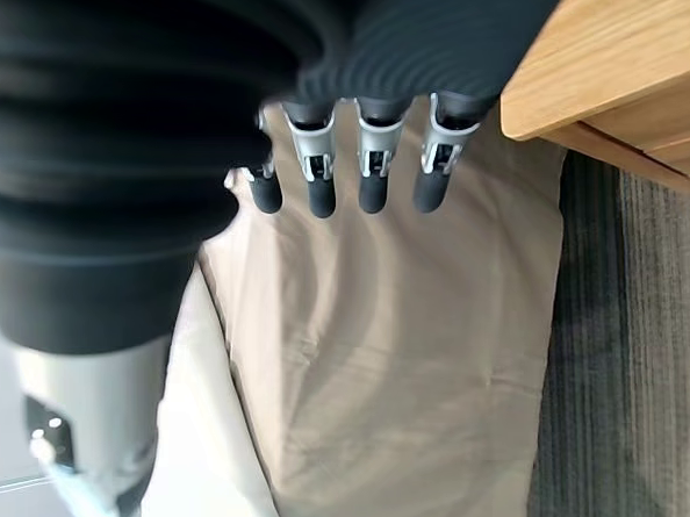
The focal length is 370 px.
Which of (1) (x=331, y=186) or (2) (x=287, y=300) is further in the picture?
(2) (x=287, y=300)

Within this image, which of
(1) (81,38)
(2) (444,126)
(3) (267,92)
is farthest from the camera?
(2) (444,126)

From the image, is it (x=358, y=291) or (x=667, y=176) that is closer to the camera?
(x=358, y=291)

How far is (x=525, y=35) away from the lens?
0.071 meters

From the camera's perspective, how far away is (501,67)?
0.254ft

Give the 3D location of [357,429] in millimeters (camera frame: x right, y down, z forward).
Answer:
(12, 177, 376)

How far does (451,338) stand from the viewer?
0.433 m

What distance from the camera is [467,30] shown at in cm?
6.7

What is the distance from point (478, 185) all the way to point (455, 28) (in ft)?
1.467

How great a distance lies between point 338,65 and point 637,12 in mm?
322

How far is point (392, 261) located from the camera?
1.332 feet

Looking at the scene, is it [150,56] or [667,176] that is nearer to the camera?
[150,56]

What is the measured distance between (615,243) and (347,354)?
504mm

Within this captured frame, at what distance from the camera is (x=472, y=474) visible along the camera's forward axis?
440 millimetres

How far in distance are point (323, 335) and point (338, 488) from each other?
154mm

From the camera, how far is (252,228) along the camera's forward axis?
40.1 centimetres

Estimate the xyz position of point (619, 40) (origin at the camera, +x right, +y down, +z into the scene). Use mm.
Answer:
(198, -158, 284)

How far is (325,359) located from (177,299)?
0.323 m

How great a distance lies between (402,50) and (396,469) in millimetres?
421

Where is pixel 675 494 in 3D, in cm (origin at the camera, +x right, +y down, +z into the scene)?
(46.7, 33.4, 53.2)

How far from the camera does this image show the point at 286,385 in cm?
36.2

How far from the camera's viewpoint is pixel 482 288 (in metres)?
0.462

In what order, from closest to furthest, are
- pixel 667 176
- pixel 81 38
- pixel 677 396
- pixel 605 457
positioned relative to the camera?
pixel 81 38, pixel 667 176, pixel 677 396, pixel 605 457
